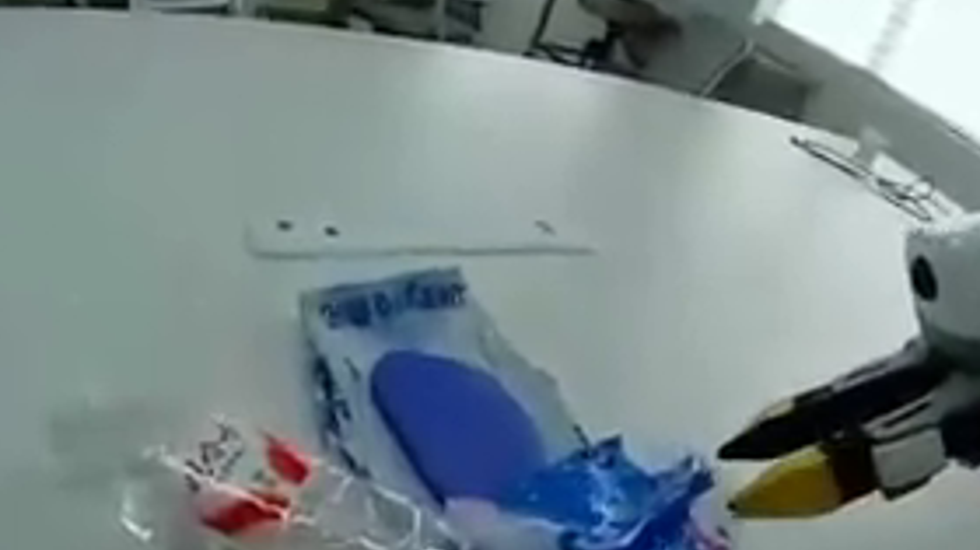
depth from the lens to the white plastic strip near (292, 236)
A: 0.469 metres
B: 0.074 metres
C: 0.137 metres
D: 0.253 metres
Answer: A: 0.469 metres
